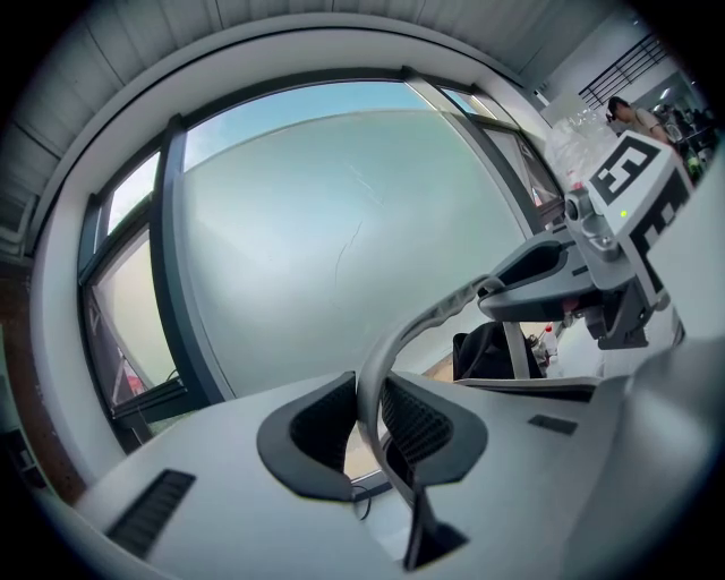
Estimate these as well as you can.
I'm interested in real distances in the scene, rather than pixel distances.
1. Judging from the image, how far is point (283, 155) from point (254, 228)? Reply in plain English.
Somewhere around 355 millimetres.
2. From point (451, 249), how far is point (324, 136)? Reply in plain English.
roughly 762 millimetres
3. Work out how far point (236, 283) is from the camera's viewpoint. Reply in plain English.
499 millimetres, roughly.
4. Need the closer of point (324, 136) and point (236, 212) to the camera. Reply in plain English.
point (236, 212)
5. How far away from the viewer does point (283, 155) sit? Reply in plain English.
Roughly 580 millimetres.
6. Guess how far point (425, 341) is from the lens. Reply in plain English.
About 581 millimetres.
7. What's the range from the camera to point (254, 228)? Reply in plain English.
It's about 530 millimetres away.
